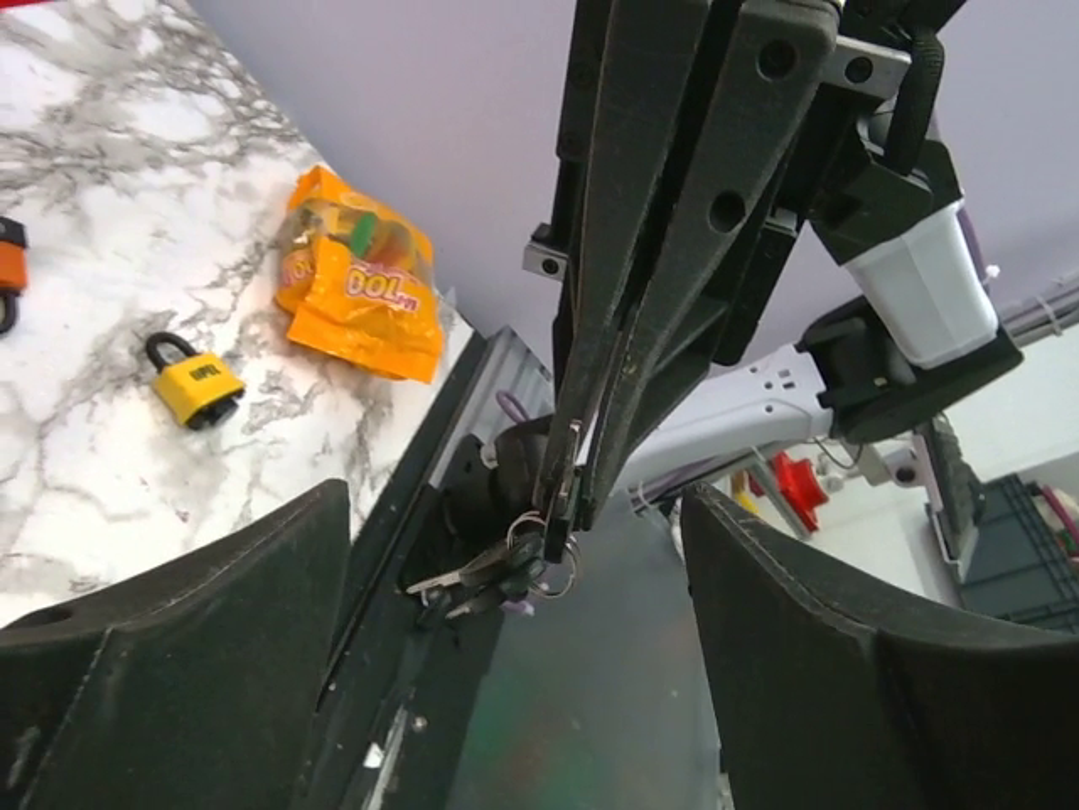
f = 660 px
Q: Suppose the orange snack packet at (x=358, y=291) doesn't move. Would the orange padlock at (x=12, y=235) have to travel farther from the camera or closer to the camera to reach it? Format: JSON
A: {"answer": "farther"}
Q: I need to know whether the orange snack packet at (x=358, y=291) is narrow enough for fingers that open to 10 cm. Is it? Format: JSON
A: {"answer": false}
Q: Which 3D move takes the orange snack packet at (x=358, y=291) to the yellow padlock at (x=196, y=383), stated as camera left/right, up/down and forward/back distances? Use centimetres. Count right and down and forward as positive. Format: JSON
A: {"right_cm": -7.0, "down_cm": 8.3, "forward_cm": -12.6}
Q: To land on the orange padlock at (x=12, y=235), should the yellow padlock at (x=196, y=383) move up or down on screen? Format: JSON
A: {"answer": "up"}
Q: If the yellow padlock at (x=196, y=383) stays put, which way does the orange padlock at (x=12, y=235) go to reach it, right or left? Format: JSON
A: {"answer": "right"}
